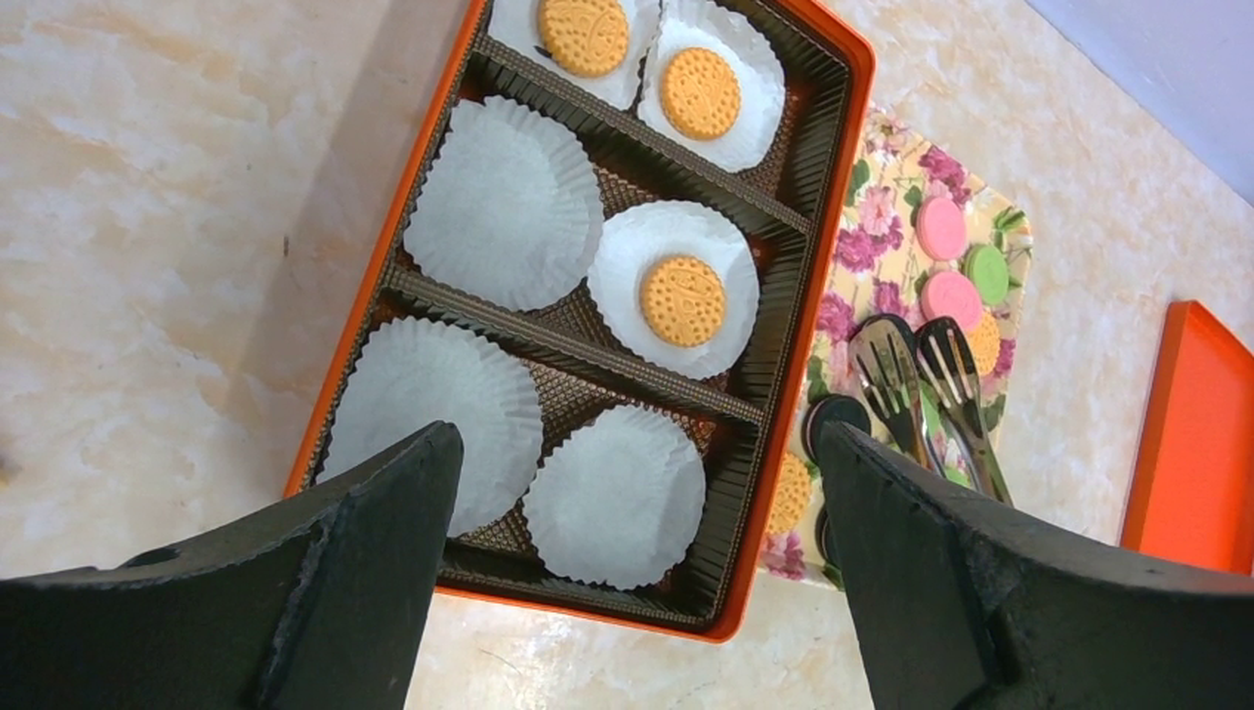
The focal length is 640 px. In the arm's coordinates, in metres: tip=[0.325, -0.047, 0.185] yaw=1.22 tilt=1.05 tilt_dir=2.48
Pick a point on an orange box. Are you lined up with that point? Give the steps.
Orange box: pixel (824, 37)
Going straight down, the gripper lands at: (477, 429)
Error right in the picture ≈ 0.171 m
Error up in the picture ≈ 0.212 m
Picture right, in the arm's axes = (cos(yaw), sin(yaw)) = (cos(1.22), sin(1.22)) = (0.344, 0.939)
Picture up, in the arm's axes = (-sin(yaw), cos(yaw)) = (-0.939, 0.344)
Move = error right × picture right + error up × picture up = 0.171 × (0.344, 0.939) + 0.212 × (-0.939, 0.344) = (-0.140, 0.233) m
New position = tip + move = (0.325, -0.047) + (-0.140, 0.233) = (0.185, 0.186) m
Length of the move = √((-0.140)² + 0.233²) = 0.272 m
Lined up (within 0.02 m)? 0.272 ≥ 0.02, so no
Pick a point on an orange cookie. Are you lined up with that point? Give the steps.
Orange cookie: pixel (698, 77)
Going straight down, the gripper lands at: (477, 429)
Error right in the picture ≈ 0.111 m
Error up in the picture ≈ 0.189 m
Picture right, in the arm's axes = (cos(yaw), sin(yaw)) = (cos(1.22), sin(1.22)) = (0.344, 0.939)
Picture up, in the arm's axes = (-sin(yaw), cos(yaw)) = (-0.939, 0.344)
Move = error right × picture right + error up × picture up = 0.111 × (0.344, 0.939) + 0.189 × (-0.939, 0.344) = (-0.139, 0.169) m
New position = tip + move = (0.325, -0.047) + (-0.139, 0.169) = (0.186, 0.122) m
Length of the move = √((-0.139)² + 0.169²) = 0.219 m
Lined up (within 0.02 m)? 0.219 ≥ 0.02, so no
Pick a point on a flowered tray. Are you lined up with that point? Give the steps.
Flowered tray: pixel (907, 170)
Going straight down, the gripper lands at: (477, 429)
Error right in the picture ≈ 0.287 m
Error up in the picture ≈ 0.174 m
Picture right, in the arm's axes = (cos(yaw), sin(yaw)) = (cos(1.22), sin(1.22)) = (0.344, 0.939)
Picture up, in the arm's axes = (-sin(yaw), cos(yaw)) = (-0.939, 0.344)
Move = error right × picture right + error up × picture up = 0.287 × (0.344, 0.939) + 0.174 × (-0.939, 0.344) = (-0.065, 0.329) m
New position = tip + move = (0.325, -0.047) + (-0.065, 0.329) = (0.260, 0.282) m
Length of the move = √((-0.065)² + 0.329²) = 0.335 m
Lined up (within 0.02 m)? 0.335 ≥ 0.02, so no
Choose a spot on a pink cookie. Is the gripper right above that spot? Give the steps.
Pink cookie: pixel (951, 296)
Going straight down, the gripper lands at: (477, 429)
Error right in the picture ≈ 0.315 m
Error up in the picture ≈ 0.089 m
Picture right, in the arm's axes = (cos(yaw), sin(yaw)) = (cos(1.22), sin(1.22)) = (0.344, 0.939)
Picture up, in the arm's axes = (-sin(yaw), cos(yaw)) = (-0.939, 0.344)
Move = error right × picture right + error up × picture up = 0.315 × (0.344, 0.939) + 0.089 × (-0.939, 0.344) = (0.025, 0.326) m
New position = tip + move = (0.325, -0.047) + (0.025, 0.326) = (0.350, 0.279) m
Length of the move = √(0.025² + 0.326²) = 0.327 m
Lined up (within 0.02 m)? 0.327 ≥ 0.02, so no
